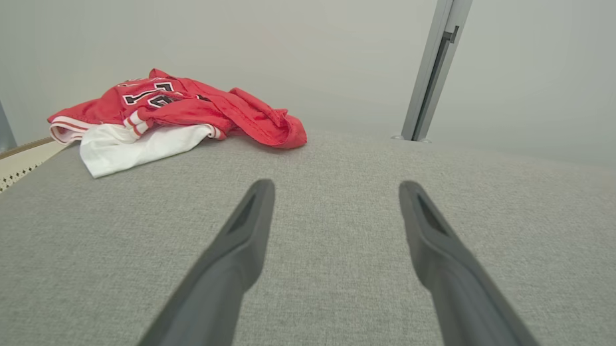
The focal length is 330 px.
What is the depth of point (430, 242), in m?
0.08
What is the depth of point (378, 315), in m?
0.22
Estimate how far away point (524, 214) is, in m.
0.34
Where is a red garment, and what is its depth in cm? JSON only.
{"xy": [150, 101], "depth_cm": 37.2}
